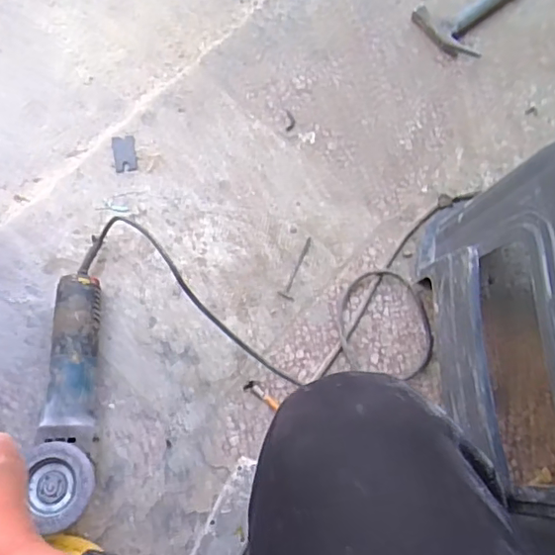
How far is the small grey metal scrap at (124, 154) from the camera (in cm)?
80.6
